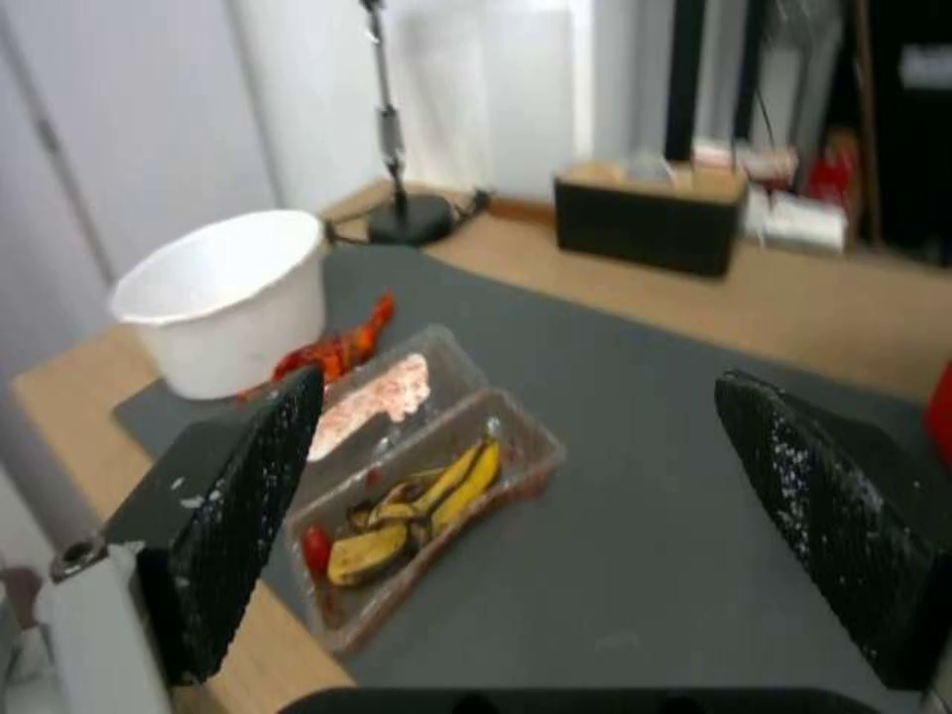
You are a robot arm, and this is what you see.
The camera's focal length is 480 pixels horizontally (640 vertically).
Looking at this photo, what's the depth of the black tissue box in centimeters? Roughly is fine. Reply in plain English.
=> Somewhere near 60 cm.
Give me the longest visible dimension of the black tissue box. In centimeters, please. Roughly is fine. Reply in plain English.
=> It measures roughly 23 cm.
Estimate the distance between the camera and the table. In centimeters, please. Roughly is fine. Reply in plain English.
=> Somewhere near 58 cm.
